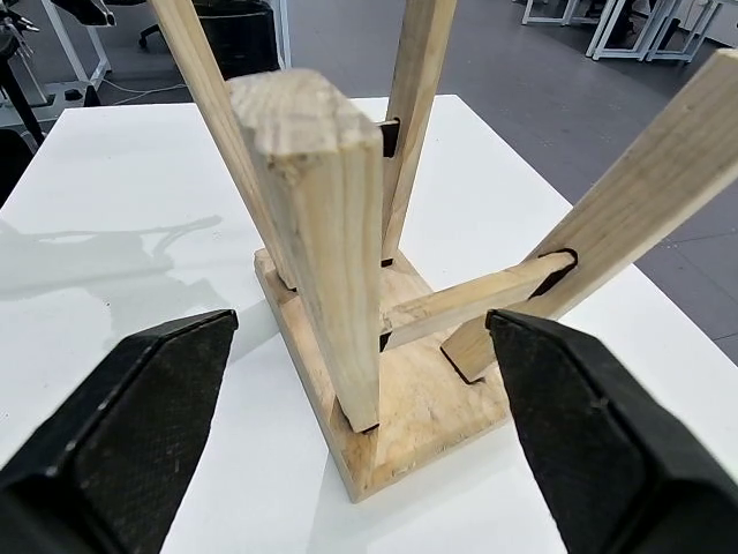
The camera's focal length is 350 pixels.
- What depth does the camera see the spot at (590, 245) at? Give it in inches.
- about 6 inches
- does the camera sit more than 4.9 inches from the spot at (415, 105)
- yes
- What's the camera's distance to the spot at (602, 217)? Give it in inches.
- about 5 inches
